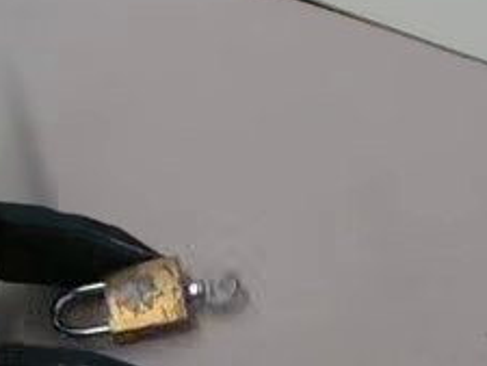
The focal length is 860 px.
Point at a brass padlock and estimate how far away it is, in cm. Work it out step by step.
Pixel: (150, 297)
Opposite edges: (56, 319), (235, 279)
Span in the image = sqrt((235 - 56)**2 + (319 - 279)**2) = 183 px
Physical span ~ 5.4 cm
Depth = focal length * physical span / span in the image = 860 * 5.4 / 183 = 25.4 cm
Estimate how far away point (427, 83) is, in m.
0.294
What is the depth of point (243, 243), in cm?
26.3
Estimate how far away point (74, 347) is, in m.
0.239
